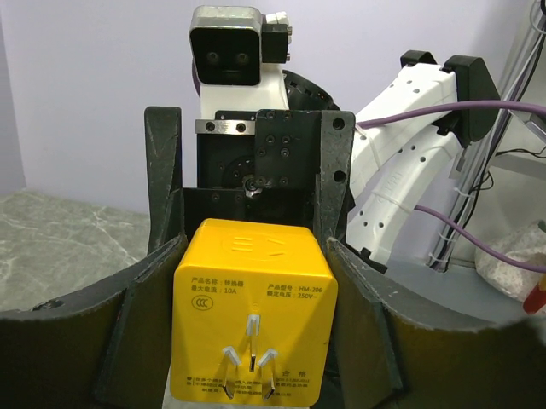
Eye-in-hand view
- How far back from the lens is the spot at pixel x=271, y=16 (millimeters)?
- 199 mm or so.
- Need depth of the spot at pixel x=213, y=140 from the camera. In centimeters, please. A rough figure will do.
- 22 cm, roughly.
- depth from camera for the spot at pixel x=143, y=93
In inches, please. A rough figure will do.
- It's about 27 in away.
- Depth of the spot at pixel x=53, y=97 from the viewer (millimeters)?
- It's 722 mm away.
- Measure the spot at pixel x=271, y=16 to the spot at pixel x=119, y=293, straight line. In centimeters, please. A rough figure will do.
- Best guess: 18 cm.
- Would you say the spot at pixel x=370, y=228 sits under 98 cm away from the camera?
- yes
